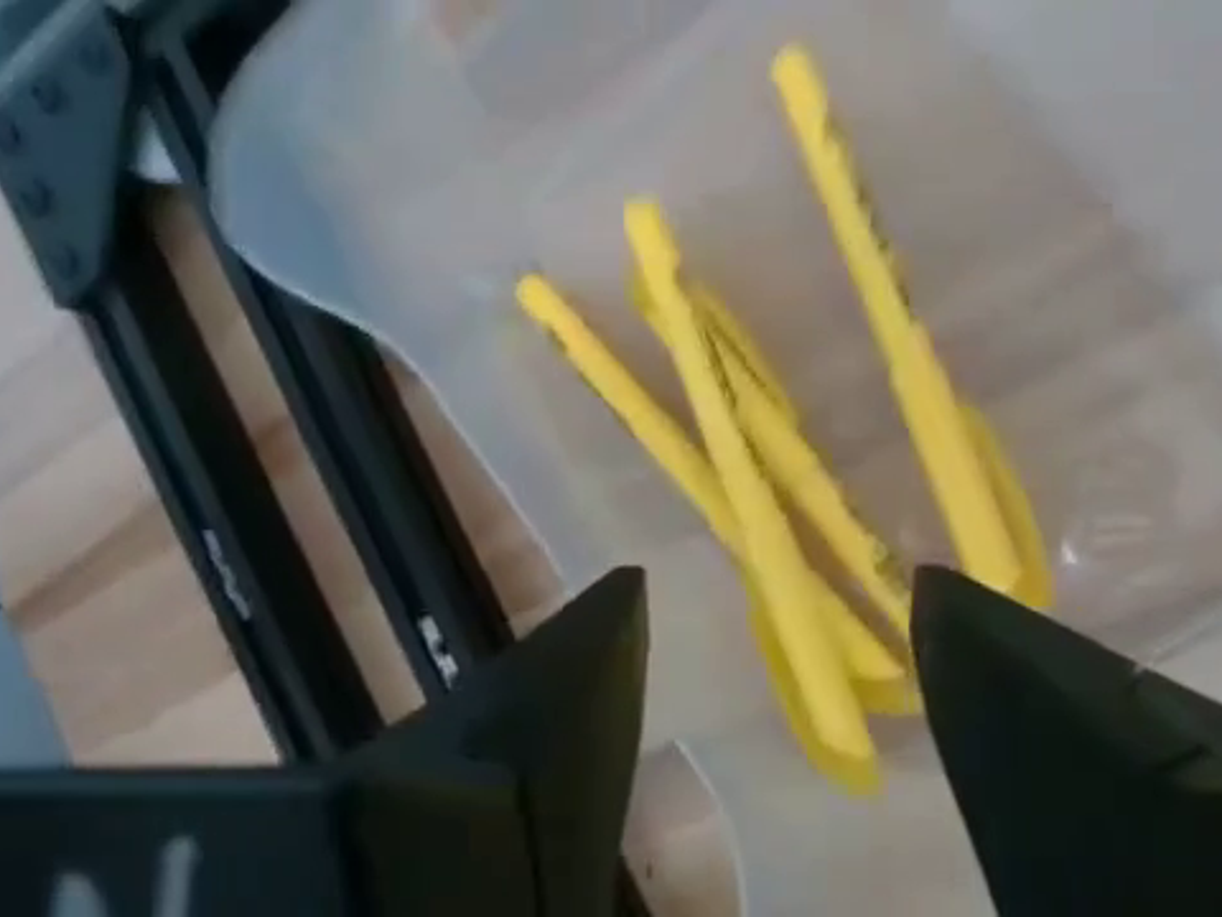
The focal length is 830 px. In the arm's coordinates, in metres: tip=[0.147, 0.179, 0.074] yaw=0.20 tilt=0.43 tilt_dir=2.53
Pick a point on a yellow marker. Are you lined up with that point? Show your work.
Yellow marker: at (775, 564)
Going straight down, the gripper lands at: (861, 540)
Offset right in the picture ~ -0.016 m
Offset up in the picture ~ -0.003 m
Picture right, in the arm's axes = (cos(yaw), sin(yaw)) = (cos(0.20), sin(0.20)) = (0.980, 0.199)
Picture up, in the arm's axes = (-sin(yaw), cos(yaw)) = (-0.199, 0.980)
Move = offset right * picture right + offset up * picture up = -0.016 * (0.980, 0.199) + (-0.003) * (-0.199, 0.980) = (-0.015, -0.006) m
New position = tip + move = (0.147, 0.179) + (-0.015, -0.006) = (0.132, 0.173) m
Length of the move = sqrt((-0.015)**2 + (-0.006)**2) = 0.016 m
Lined up (within 0.02 m)? 0.016 < 0.02, so yes
